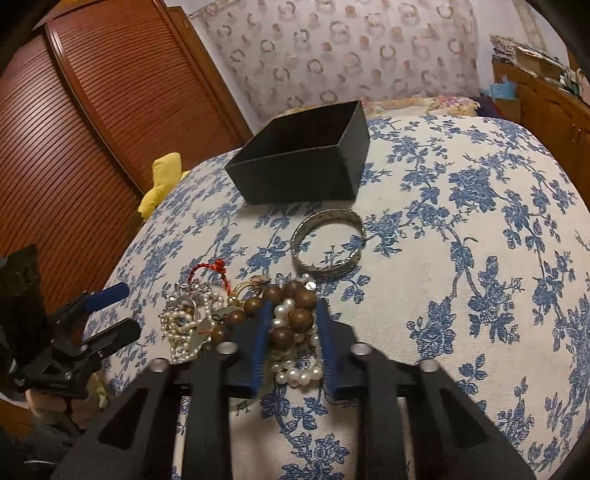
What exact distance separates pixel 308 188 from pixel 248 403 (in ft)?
0.600

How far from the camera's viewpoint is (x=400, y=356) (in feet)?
0.346

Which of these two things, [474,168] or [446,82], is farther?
[446,82]

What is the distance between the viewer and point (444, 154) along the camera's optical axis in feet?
0.629

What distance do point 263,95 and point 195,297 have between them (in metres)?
2.297

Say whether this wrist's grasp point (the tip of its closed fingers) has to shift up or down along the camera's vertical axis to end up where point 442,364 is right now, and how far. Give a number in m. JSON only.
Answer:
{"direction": "down", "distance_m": 0.026}

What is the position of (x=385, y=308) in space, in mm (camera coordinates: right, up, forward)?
(56, -36, 128)

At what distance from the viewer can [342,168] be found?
0.174 metres

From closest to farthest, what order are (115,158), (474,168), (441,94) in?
1. (474,168)
2. (115,158)
3. (441,94)

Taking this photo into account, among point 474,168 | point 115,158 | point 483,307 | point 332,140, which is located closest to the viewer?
point 483,307

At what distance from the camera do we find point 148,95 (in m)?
0.712

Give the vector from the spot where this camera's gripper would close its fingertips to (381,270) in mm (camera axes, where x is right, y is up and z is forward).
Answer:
(58, 22, 15)

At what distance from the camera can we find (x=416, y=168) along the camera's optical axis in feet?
0.639

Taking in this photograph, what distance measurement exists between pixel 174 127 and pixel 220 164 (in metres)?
0.775

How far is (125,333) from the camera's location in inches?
4.83

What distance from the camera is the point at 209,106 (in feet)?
3.494

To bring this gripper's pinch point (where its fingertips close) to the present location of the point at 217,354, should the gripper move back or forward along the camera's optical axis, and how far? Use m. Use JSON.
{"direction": "back", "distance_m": 0.057}

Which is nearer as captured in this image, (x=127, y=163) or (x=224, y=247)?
(x=224, y=247)

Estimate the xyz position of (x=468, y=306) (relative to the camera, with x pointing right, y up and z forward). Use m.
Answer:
(0.104, -0.034, 0.103)

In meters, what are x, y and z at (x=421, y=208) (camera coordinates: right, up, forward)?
(0.103, 0.033, 0.162)

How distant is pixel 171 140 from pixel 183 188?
2.321ft

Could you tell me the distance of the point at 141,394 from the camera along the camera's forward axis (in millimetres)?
51

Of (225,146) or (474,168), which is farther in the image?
(225,146)

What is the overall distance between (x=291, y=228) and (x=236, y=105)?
2.263 meters

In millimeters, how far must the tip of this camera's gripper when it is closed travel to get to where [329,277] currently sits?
41

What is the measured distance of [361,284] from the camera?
14.5 cm

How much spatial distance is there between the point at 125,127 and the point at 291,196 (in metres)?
0.939
